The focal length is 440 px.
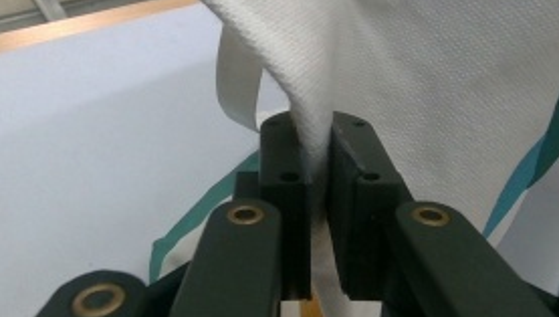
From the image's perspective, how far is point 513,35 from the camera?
12.8 cm

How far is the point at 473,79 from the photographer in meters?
0.14

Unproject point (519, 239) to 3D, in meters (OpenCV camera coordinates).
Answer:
(0.167, 0.056, 0.301)

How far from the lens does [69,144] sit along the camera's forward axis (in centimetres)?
31.1

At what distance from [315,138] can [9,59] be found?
36.3cm

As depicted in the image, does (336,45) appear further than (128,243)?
No

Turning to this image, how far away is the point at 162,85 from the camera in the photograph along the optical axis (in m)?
0.37

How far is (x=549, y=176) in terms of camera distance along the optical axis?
1.150 ft

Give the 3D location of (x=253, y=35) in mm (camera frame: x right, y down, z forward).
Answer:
(-5, -25, 91)

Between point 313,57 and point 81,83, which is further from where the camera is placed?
point 81,83

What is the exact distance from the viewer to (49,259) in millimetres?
249

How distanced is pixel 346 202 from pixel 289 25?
4.0cm

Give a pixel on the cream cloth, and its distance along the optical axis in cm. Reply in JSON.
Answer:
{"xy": [319, 134], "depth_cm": 10.2}

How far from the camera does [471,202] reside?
0.16m

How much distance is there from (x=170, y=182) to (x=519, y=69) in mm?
226

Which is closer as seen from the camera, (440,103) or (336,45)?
(336,45)

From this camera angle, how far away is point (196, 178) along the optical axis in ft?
1.00

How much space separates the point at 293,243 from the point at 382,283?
0.063 feet
